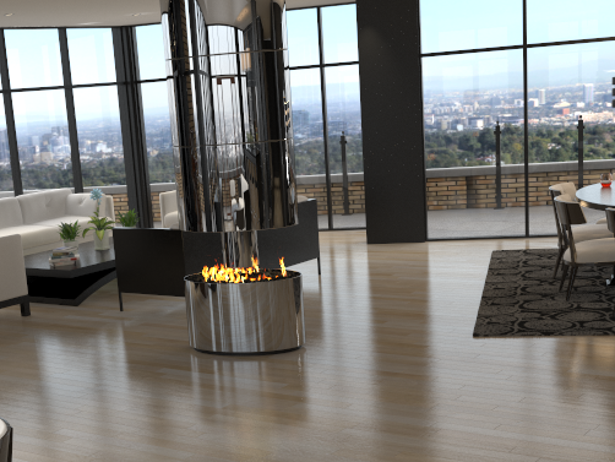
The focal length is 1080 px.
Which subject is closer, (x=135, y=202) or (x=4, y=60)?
(x=4, y=60)

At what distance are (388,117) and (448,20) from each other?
46.4 inches

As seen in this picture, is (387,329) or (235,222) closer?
(235,222)

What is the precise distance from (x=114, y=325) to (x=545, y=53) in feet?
18.8

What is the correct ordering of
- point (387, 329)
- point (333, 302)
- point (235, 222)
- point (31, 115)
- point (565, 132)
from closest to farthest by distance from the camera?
point (235, 222), point (387, 329), point (333, 302), point (565, 132), point (31, 115)

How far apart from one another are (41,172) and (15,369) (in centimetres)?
569

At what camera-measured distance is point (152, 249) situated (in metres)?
9.19

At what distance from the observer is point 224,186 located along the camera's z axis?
7.45m

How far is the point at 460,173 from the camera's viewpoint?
12302 mm

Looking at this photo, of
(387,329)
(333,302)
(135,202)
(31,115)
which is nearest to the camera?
(387,329)

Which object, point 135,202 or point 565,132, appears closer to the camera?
point 565,132

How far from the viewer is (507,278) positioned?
9.82m

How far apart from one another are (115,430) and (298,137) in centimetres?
817

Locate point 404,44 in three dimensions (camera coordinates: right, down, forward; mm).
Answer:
(1031, -1989, 12123)

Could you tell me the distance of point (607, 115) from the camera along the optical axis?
11900mm

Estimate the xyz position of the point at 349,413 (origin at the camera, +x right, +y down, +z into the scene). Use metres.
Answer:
(0.24, 1.04, 6.14)

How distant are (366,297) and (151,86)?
5.86 metres

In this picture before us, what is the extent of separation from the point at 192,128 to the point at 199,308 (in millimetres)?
1271

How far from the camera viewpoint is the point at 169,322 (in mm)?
8903

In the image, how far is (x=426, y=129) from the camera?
40.4 feet

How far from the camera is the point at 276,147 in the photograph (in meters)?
7.44

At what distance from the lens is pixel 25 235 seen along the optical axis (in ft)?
37.7

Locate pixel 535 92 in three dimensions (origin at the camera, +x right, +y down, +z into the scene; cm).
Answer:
(241, -145, 1202)
